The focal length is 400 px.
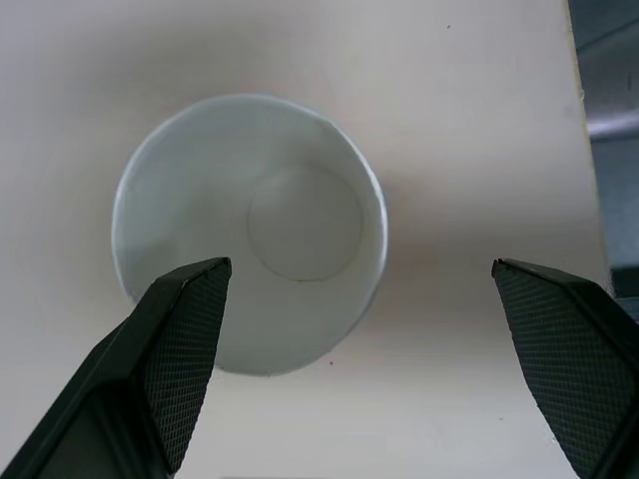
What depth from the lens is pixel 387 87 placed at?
172 millimetres

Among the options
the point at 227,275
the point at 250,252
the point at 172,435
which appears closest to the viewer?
the point at 172,435

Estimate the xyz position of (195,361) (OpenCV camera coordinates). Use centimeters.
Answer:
(-2.5, 2.4, 7.8)

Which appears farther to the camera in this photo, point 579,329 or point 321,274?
point 321,274

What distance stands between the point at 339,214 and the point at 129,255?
93 mm

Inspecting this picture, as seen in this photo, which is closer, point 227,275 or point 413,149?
point 227,275

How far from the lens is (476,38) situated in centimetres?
16.5

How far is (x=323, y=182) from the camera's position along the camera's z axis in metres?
0.174

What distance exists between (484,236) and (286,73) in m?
0.114

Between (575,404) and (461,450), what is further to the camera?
(461,450)

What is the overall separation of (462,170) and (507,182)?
0.065 feet

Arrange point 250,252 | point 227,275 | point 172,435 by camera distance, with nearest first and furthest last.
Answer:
point 172,435
point 227,275
point 250,252

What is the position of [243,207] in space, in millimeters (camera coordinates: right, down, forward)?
(-32, -14, 162)

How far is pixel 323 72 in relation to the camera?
0.174 metres

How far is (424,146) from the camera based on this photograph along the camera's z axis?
0.173 meters

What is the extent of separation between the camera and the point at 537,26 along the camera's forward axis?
0.161 meters

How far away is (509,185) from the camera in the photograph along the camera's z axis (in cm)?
17.0

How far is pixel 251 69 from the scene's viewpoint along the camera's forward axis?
178 millimetres

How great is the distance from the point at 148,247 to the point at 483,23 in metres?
0.159

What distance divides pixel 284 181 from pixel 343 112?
0.134 ft

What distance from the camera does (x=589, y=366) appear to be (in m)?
0.067

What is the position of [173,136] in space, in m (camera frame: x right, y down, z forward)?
(-0.041, -0.030, 0.110)
